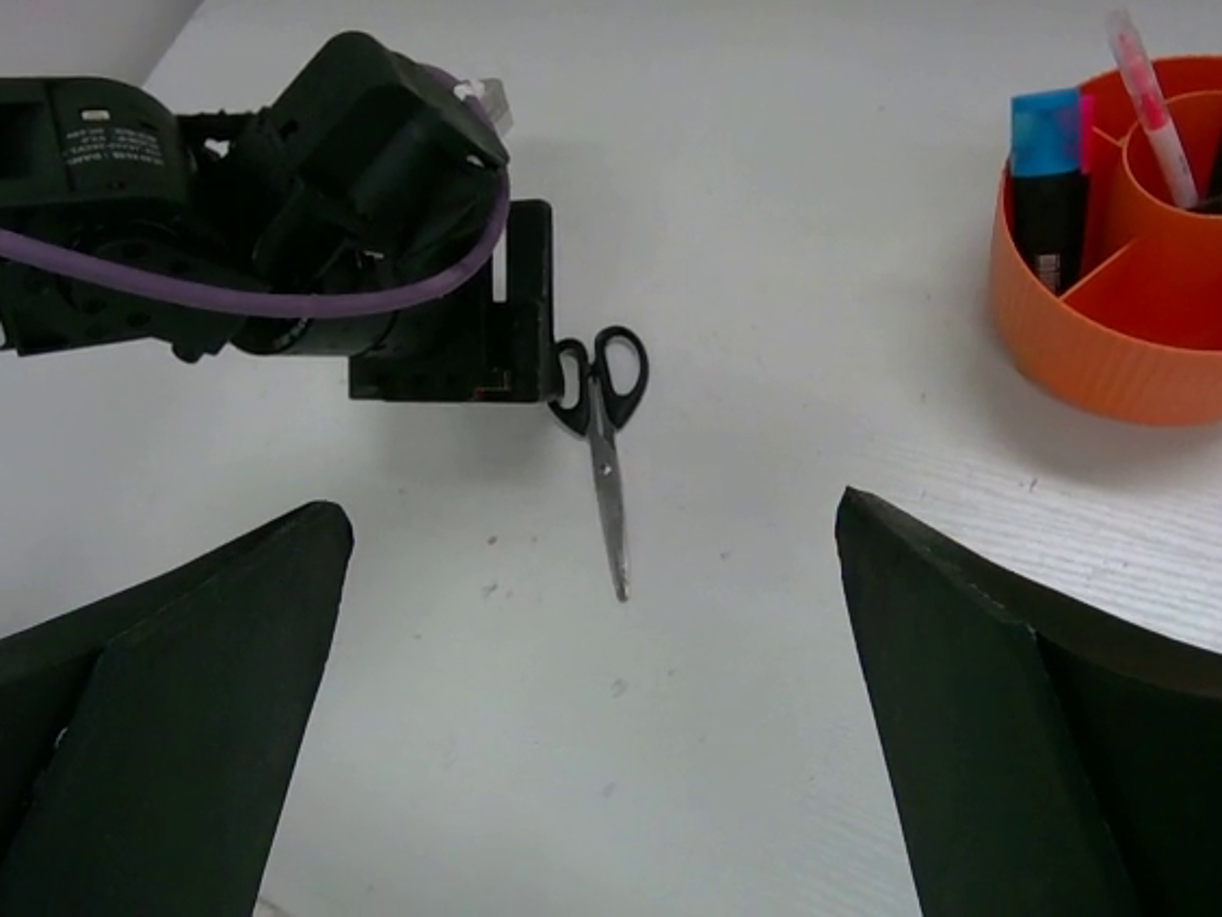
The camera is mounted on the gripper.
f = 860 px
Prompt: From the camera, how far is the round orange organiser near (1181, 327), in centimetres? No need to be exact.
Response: 36 cm.

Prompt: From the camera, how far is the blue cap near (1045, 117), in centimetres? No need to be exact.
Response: 35 cm.

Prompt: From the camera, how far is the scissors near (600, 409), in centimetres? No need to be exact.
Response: 48 cm.

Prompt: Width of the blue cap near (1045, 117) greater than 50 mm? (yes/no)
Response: No.

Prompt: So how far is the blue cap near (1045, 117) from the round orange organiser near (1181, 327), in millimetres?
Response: 107 mm.

